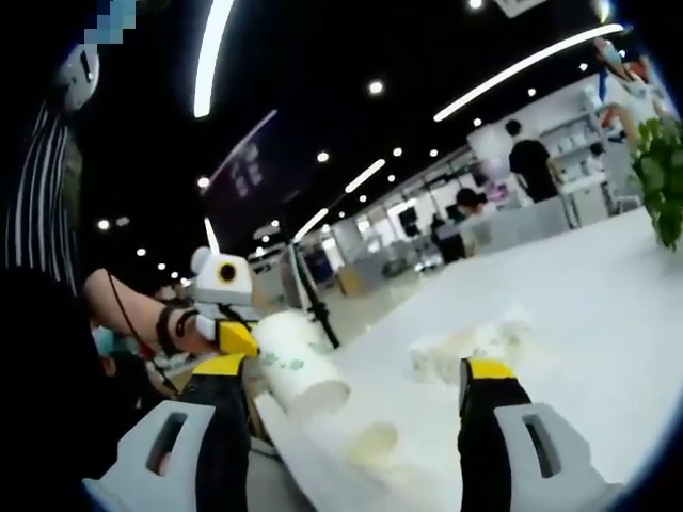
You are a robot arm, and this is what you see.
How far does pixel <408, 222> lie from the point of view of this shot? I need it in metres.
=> Approximately 5.06 metres.
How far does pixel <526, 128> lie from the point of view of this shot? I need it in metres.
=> Approximately 2.96 metres.
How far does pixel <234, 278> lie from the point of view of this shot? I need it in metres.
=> Approximately 0.26 metres.
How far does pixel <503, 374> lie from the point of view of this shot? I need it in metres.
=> Approximately 0.08 metres.
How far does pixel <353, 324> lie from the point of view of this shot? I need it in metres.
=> Approximately 3.56 metres.
